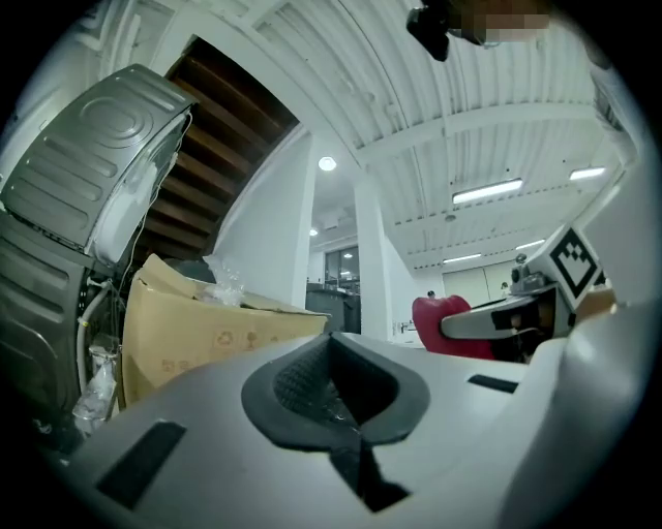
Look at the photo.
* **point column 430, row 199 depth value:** 2.34 metres
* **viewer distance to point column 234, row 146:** 1.18 metres
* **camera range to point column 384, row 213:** 2.77 metres
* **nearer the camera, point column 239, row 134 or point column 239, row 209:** point column 239, row 134
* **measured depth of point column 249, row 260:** 1.12 metres
